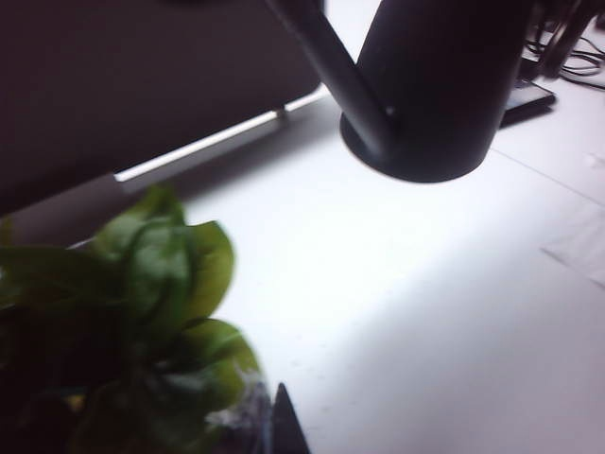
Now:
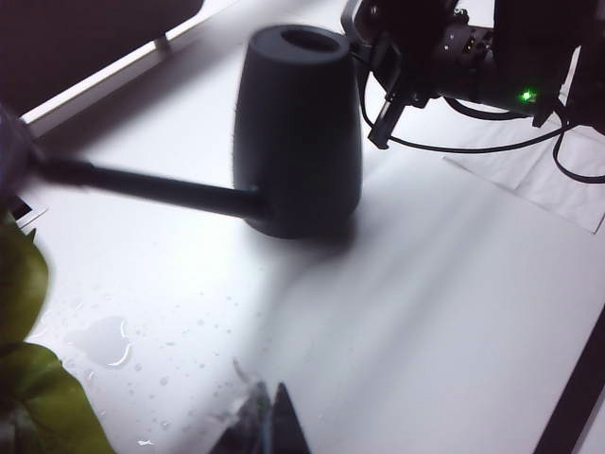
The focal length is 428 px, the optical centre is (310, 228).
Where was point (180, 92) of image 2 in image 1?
[292, 156]
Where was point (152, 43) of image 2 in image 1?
[274, 113]
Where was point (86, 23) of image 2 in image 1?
[229, 90]
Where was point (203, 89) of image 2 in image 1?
[313, 156]
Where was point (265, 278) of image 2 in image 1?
[357, 334]
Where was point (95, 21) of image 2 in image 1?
[236, 89]
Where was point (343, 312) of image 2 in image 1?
[433, 381]
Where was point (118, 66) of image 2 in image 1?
[242, 128]
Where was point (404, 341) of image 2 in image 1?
[495, 423]
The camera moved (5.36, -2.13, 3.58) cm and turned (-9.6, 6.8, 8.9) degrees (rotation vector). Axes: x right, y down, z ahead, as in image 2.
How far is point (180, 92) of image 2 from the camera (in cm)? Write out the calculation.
In image 1: (292, 156)
Lens distortion: small
Without the rotation = (292, 156) rotated by (9.6, -6.8, -8.9) degrees = (221, 86)
Shift in x = 221 − 180 = 41 px
Pixels from centre = 221 − 310 = -89 px
Depth = (focal length × move right − pixels from centre × move ahead) ÷ shift = (428 × 5.36 − (-89) × 3.58) ÷ 41 = (2294.08 − (-318.62)) ÷ 41 = 2612.7 ÷ 41 = 63.7 cm
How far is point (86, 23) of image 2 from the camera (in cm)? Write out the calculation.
In image 1: (229, 90)
Lens distortion: small
Without the rotation = (229, 90) rotated by (9.6, -6.8, -8.9) degrees = (138, 20)
Shift in x = 138 − 86 = 52 px
Pixels from centre = 138 − 310 = -172 px
Depth = (focal length × move right − pixels from centre × move ahead) ÷ shift = (428 × 5.36 − (-172) × 3.58) ÷ 52 = (2294.08 − (-615.76)) ÷ 52 = 2909.84 ÷ 52 = 56.0 cm
